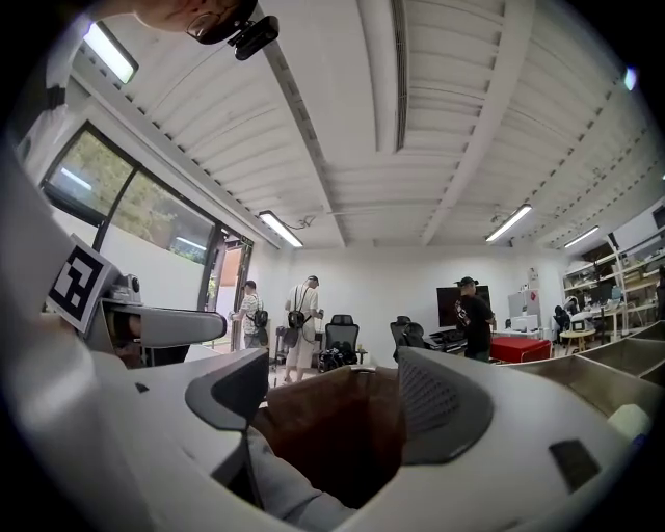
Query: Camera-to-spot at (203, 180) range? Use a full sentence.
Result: The distance from the camera to the spot at (203, 180) is 161 cm.
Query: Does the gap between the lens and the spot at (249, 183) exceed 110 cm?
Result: Yes
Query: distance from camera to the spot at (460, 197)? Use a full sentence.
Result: In this image, the depth of the spot at (460, 197) is roughly 194 cm.
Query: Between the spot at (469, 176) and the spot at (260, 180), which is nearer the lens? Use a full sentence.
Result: Of the spot at (260, 180) and the spot at (469, 176), the camera is closer to the spot at (469, 176).
